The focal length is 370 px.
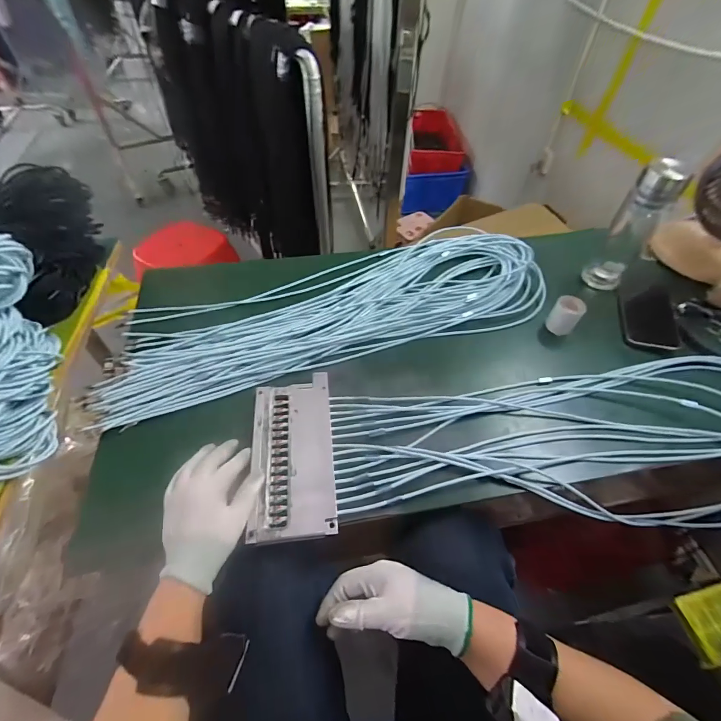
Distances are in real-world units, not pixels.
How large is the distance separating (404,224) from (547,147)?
2.287 feet

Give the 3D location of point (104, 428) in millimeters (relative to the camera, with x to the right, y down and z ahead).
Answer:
(-328, 88, 473)

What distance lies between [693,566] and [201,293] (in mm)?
1559

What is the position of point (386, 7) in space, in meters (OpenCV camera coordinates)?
(0.062, -0.849, 0.890)

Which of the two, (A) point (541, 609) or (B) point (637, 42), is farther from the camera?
(B) point (637, 42)

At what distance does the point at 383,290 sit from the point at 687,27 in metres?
1.116

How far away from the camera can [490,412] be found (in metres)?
0.513

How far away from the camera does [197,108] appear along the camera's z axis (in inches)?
48.22

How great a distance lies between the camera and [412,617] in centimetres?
34.0

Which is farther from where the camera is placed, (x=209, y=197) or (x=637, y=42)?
(x=209, y=197)

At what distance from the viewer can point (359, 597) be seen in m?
0.367

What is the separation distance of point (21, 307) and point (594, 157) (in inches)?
65.62

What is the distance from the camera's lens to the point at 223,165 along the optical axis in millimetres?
1329

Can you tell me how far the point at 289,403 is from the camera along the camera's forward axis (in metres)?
0.506

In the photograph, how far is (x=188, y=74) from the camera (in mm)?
1169

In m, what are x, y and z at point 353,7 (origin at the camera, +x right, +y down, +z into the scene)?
(-0.019, -0.978, 1.026)

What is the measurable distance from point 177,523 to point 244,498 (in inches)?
2.75

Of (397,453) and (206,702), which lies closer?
(206,702)

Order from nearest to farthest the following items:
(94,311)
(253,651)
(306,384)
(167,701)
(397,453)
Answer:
(167,701), (253,651), (397,453), (306,384), (94,311)

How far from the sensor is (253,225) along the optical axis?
1468 millimetres

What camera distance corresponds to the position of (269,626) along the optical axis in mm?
364

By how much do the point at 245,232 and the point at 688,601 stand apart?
65.33 inches

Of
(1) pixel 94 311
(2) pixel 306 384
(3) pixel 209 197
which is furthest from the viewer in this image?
(3) pixel 209 197
